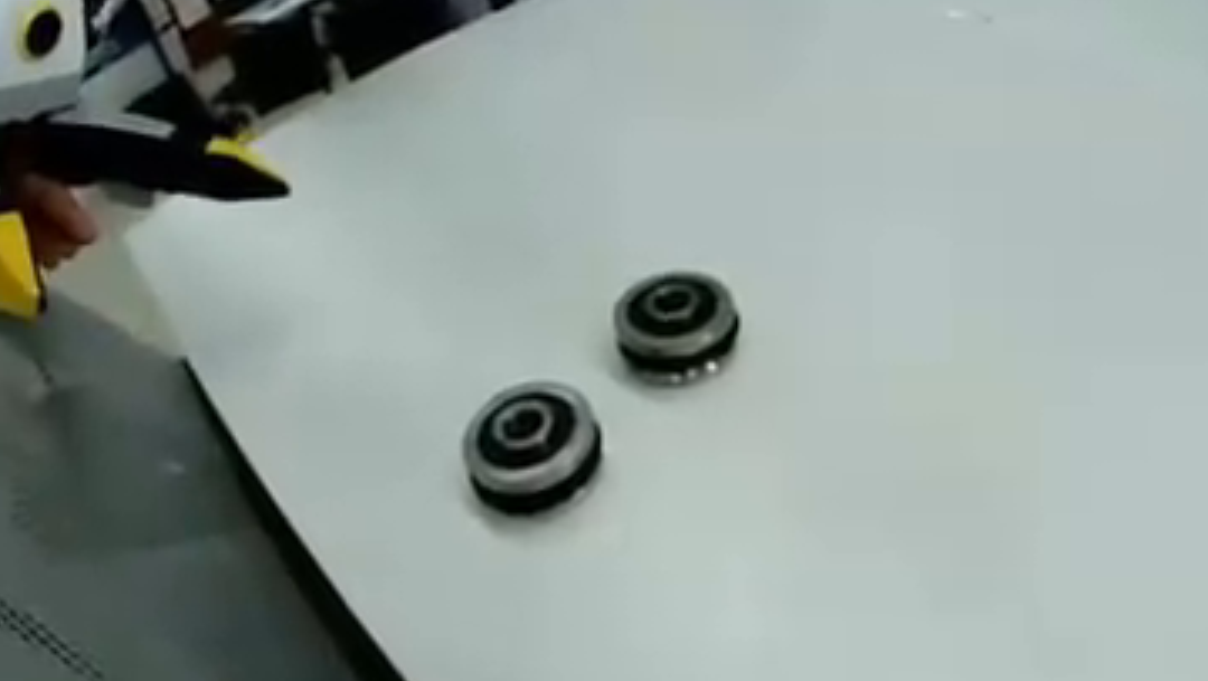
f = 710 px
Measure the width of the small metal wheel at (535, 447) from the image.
42 mm
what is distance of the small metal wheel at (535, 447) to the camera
210 mm
